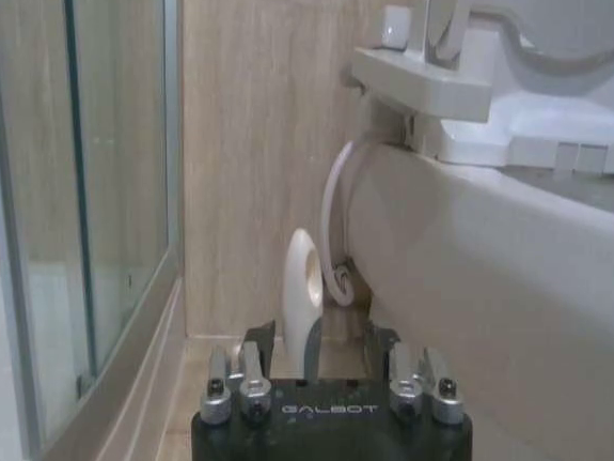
Operator: Say the depth of the spot at pixel [26, 167]. Give it in millimetres. Digits only.
Robot: 326
Operator: whats closer to the camera the spot at pixel [461, 133] or the spot at pixel [585, 264]
Robot: spot at pixel [585, 264]
Operator: Could you estimate how far the spot at pixel [412, 146] is from the camera? Give it in millimetres. Digits only.
Robot: 520
Operator: What's the as-the-crow-flies distance from the spot at pixel [26, 167] to the spot at pixel [585, 264]? Give it in millimetres. Digits only.
Robot: 501
Operator: Please compute the straight-line distance between the spot at pixel [461, 133] and the spot at pixel [485, 260]. Give it in millimetres. Digits only.
Robot: 141
Operator: Distance of the spot at pixel [485, 260] from the lens? Give it in millimetres. Digits only.
Robot: 363
Operator: Determine the distance from the spot at pixel [235, 24] to the spot at pixel [412, 146]. Give it in millimetres. Digits only.
Robot: 439
Operator: is the spot at pixel [537, 3] further away than 1000 millimetres from cam
Robot: no
